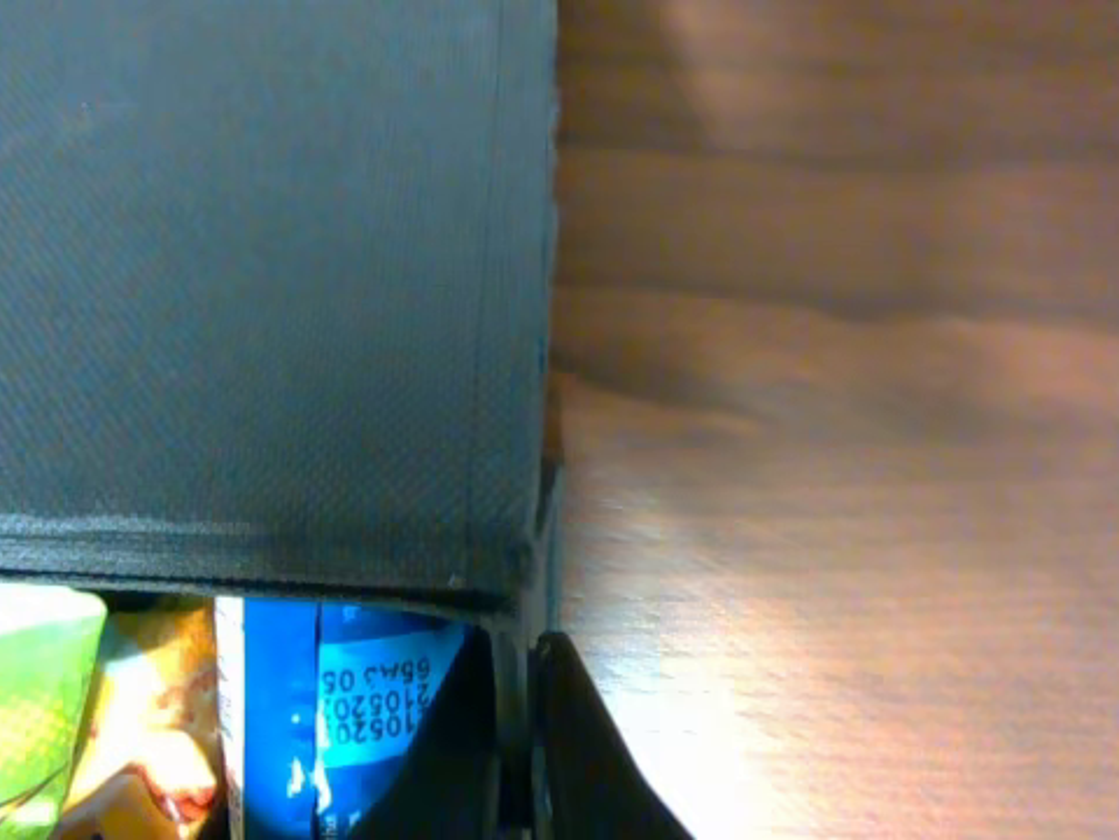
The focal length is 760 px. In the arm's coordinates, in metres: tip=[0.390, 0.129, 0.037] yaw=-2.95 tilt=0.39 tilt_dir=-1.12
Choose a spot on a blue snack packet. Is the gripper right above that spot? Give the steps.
Blue snack packet: at (332, 666)
Going straight down, the gripper lands at: (530, 586)
Offset right in the picture ≈ -0.022 m
Offset up in the picture ≈ 0.003 m
Picture right, in the arm's axes = (cos(yaw), sin(yaw)) = (cos(-2.95), sin(-2.95)) = (-0.982, -0.190)
Picture up, in the arm's axes = (-sin(yaw), cos(yaw)) = (0.190, -0.982)
Move = offset right · picture right + offset up · picture up = -0.022 · (-0.982, -0.190) + 0.003 · (0.190, -0.982) = (0.022, 0.001) m
New position = tip + move = (0.390, 0.129) + (0.022, 0.001) = (0.412, 0.130) m
Distance to move = √(0.022² + 0.001²) = 0.022 m
Lined up (within 0.02 m)? 0.022 ≥ 0.02, so no
